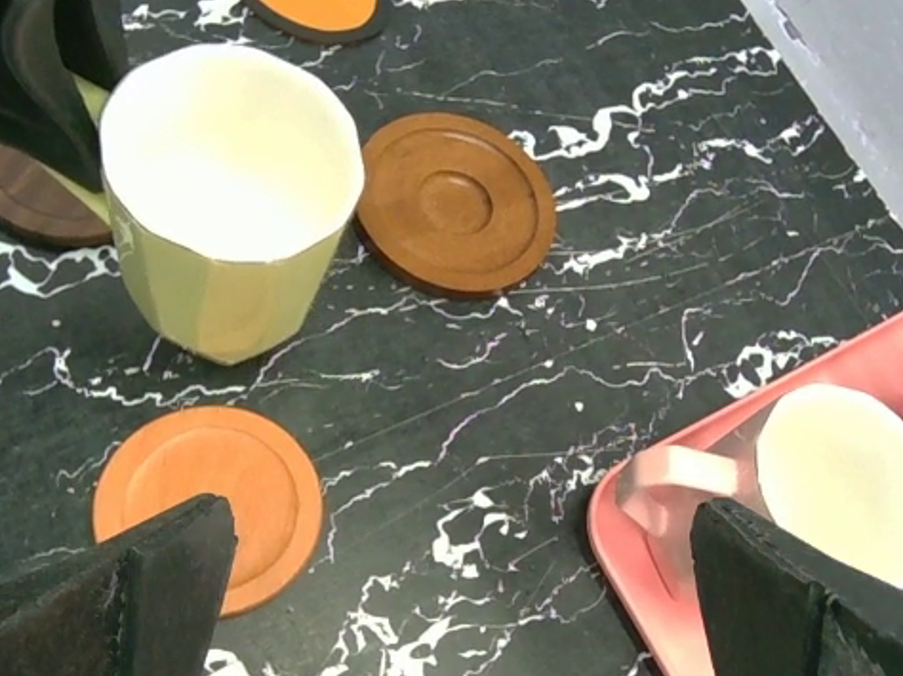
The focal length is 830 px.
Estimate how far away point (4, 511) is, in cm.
32.1
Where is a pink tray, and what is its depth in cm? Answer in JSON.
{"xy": [865, 364], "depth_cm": 48.3}
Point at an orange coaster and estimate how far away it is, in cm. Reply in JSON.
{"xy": [210, 450], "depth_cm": 34.8}
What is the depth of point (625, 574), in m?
0.387
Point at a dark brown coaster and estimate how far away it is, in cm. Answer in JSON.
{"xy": [25, 202], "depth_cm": 36.1}
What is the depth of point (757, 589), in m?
0.113
